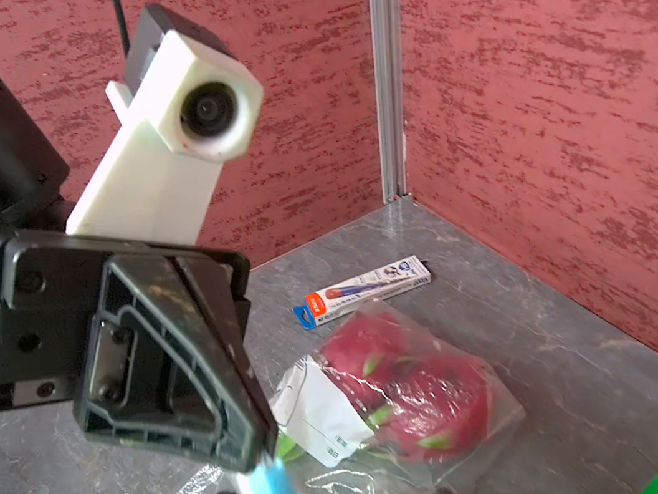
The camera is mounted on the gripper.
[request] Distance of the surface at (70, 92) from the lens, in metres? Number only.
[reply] 0.538
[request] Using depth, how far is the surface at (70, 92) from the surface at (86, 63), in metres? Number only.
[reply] 0.039
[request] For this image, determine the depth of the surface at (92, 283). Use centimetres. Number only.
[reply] 14.6
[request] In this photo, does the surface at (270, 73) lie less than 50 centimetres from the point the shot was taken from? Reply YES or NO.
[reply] NO.
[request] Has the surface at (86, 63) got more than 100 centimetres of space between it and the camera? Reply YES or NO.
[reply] NO.
